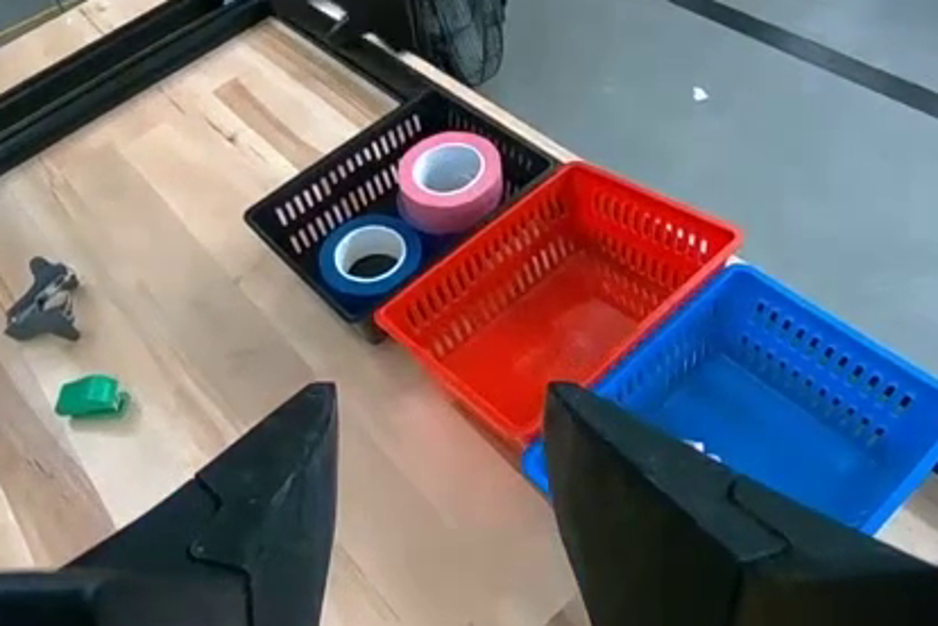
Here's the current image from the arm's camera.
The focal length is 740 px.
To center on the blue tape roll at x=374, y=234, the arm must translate left.
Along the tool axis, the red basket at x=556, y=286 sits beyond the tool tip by 0.31 metres.
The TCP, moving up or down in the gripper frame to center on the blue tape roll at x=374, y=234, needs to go 0.08 metres down.
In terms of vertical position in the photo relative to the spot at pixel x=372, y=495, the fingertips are further up.
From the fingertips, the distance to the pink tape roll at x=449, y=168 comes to 0.35 metres.
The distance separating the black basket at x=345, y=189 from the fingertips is 0.38 metres.
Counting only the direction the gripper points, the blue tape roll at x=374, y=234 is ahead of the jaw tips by 0.34 metres.
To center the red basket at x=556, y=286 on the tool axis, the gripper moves 0.09 metres to the right and 0.10 metres down.
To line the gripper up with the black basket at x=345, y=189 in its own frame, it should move 0.03 metres to the left and 0.05 metres down.
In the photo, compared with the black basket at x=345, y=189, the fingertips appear lower.
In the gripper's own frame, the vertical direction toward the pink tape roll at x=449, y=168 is down.
